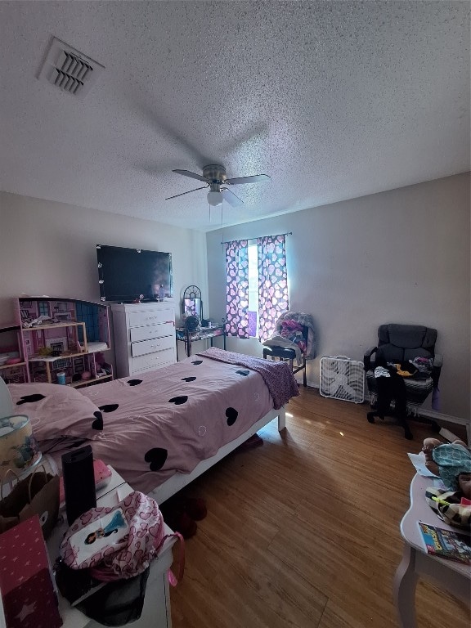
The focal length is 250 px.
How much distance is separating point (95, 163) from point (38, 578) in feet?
8.41

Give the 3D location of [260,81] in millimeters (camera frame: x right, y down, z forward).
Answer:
(134, -1251, 1337)

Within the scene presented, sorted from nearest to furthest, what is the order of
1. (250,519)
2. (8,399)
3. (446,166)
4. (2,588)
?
(2,588), (8,399), (250,519), (446,166)

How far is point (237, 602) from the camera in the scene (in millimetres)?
1186

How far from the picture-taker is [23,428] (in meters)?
1.00

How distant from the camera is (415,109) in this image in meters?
1.58

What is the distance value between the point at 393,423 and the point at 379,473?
897 millimetres

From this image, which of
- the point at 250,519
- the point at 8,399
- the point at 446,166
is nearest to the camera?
the point at 8,399

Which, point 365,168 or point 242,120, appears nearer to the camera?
point 242,120

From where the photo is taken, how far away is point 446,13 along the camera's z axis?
1045 mm

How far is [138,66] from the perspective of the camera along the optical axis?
1.23 metres

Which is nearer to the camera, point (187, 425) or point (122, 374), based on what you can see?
point (187, 425)

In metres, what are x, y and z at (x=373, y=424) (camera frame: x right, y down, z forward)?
(1.46, 1.18, 2.64)

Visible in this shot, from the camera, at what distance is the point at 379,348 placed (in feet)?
9.51

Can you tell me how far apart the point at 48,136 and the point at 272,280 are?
2959 millimetres

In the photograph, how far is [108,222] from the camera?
3422 millimetres

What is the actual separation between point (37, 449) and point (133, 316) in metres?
2.37

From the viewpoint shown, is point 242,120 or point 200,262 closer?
point 242,120

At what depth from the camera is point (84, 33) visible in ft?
3.49

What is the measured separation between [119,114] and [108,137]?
291mm

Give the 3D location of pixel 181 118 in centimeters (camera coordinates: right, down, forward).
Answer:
(-35, -127, 162)

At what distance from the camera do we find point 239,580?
127 cm

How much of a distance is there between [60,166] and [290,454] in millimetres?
3217
